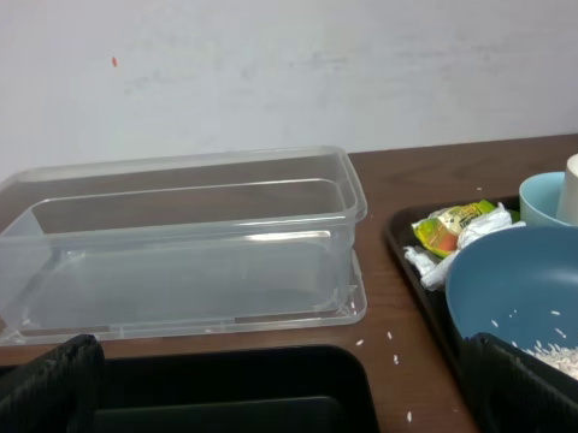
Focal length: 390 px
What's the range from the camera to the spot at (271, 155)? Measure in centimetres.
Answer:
I'd say 37.3 centimetres.
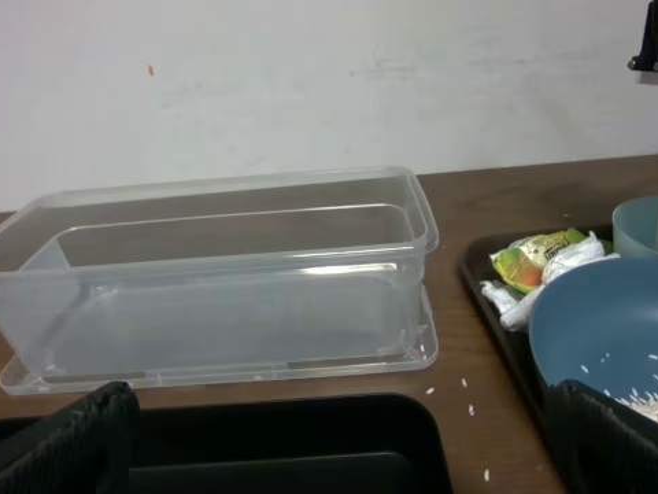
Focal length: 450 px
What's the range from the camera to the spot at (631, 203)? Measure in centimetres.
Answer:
I'd say 38.7 centimetres.
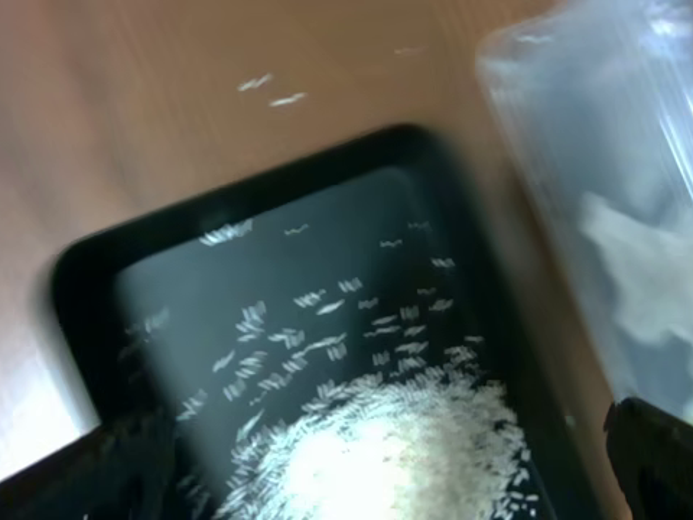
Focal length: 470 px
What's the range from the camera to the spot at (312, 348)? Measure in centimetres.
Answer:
I'd say 24.3 centimetres.
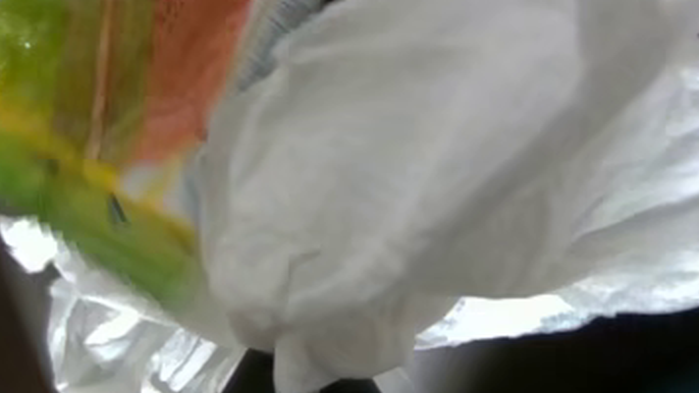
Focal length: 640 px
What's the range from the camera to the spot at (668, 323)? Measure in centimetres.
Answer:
I'd say 16.9 centimetres.
